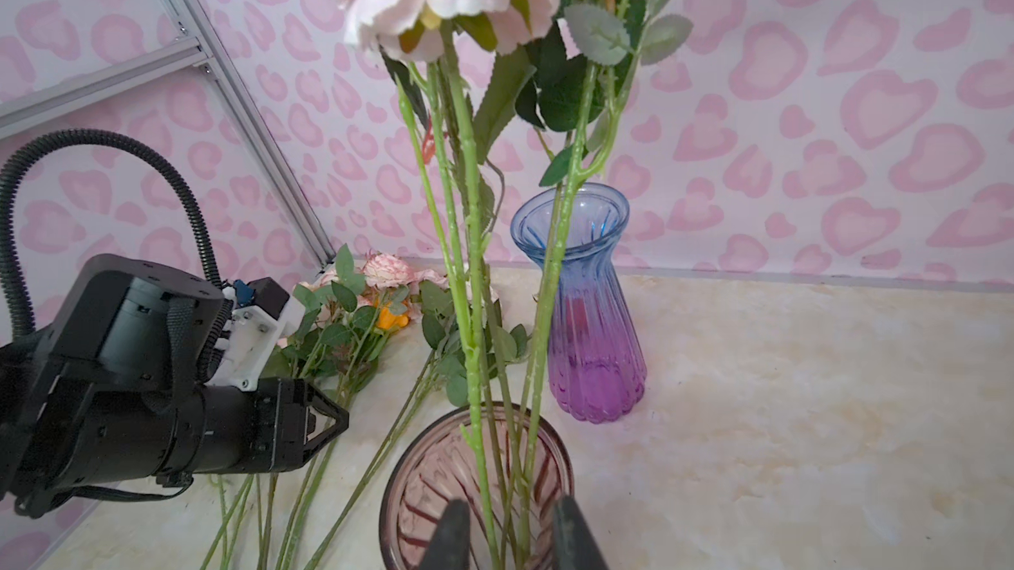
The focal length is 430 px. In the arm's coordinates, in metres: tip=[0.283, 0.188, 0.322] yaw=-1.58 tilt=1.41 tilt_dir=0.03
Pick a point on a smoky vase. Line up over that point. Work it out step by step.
Smoky vase: pixel (408, 469)
Where the gripper would land: below the image
Error right in the image ≈ -0.078 m
Error up in the image ≈ 0.083 m
Image right, in the arm's axes = (cos(yaw), sin(yaw)) = (cos(-1.58), sin(-1.58)) = (-0.009, -1.000)
Image up, in the arm's axes = (-sin(yaw), cos(yaw)) = (1.000, -0.009)
Move = error right × image right + error up × image up = -0.078 × (-0.009, -1.000) + 0.083 × (1.000, -0.009) = (0.084, 0.077) m
New position = tip + move = (0.283, 0.188) + (0.084, 0.077) = (0.367, 0.265) m
Distance to move = √(0.084² + 0.077²) = 0.114 m
Lined up already (within 0.02 m)? 0.114 ≥ 0.02, so no
